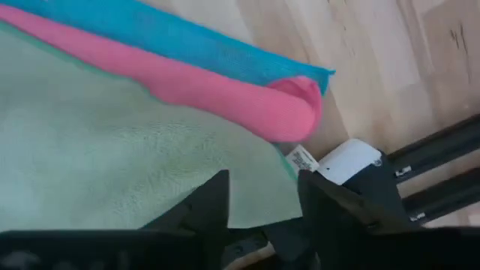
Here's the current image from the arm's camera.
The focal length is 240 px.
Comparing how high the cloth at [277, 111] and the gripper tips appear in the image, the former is higher.
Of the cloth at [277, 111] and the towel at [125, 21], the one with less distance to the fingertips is the cloth.
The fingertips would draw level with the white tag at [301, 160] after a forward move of 8.5 centimeters.
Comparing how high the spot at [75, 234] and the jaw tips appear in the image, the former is lower.
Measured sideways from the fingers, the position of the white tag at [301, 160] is 3.9 centimeters to the right.
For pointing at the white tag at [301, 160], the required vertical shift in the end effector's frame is down.
